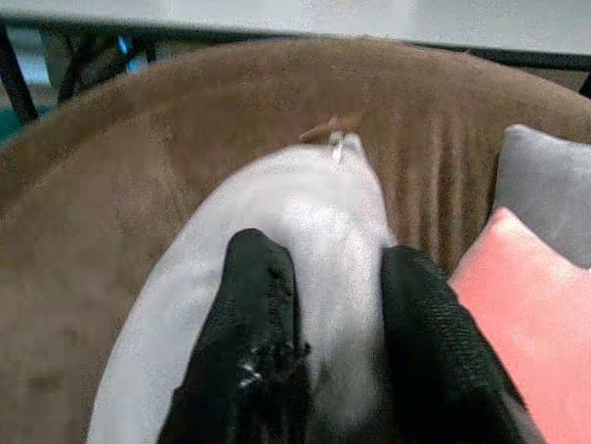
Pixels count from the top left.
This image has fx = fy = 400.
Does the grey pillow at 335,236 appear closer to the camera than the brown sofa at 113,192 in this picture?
Yes.
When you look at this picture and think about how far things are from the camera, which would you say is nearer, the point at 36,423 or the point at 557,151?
point at 36,423
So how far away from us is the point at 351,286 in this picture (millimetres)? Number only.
74
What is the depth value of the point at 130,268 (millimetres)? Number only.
359
